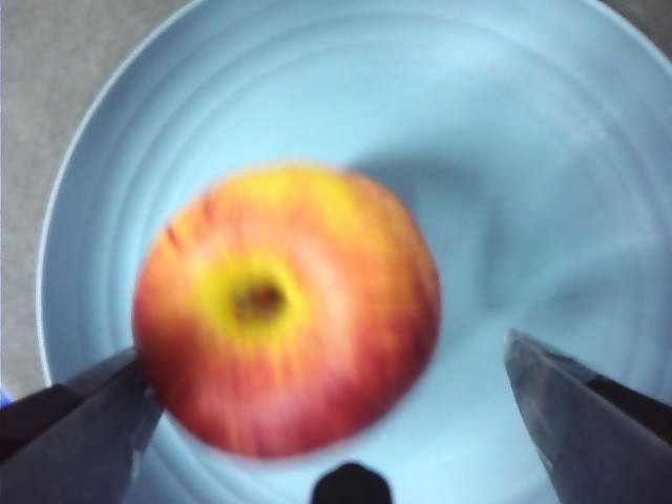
plate visible: Yes
farther from lens, the apple at x=285, y=327 or the spot at pixel x=466, y=187: The spot at pixel x=466, y=187
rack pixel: No rack in this image
can see the can: No
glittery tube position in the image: Not in the image
